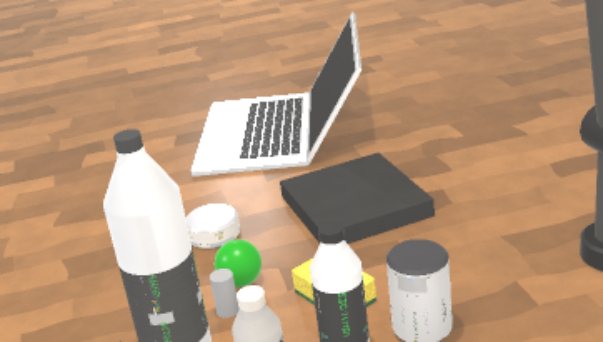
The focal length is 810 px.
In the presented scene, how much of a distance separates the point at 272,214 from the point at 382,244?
0.676 feet

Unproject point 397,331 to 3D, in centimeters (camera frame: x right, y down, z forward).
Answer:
(11.7, 19.6, 100.6)

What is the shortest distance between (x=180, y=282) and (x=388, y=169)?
0.50 metres

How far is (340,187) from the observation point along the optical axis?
51.31 inches

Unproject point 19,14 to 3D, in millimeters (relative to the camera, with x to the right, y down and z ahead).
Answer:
(-951, -526, 2694)

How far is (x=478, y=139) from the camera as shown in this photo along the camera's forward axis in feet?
4.81

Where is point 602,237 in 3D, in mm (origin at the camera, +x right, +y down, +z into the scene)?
(394, 87, 1079)

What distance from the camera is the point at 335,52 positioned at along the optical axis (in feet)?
5.33

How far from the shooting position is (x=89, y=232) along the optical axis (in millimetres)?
1337

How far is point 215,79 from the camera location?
190.6 cm

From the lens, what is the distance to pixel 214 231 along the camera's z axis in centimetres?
123.2

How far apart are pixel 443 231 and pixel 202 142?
1.825 ft

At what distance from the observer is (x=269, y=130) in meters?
1.58

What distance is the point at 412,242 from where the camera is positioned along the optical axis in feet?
3.28

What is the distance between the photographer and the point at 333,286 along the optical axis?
93.4 centimetres
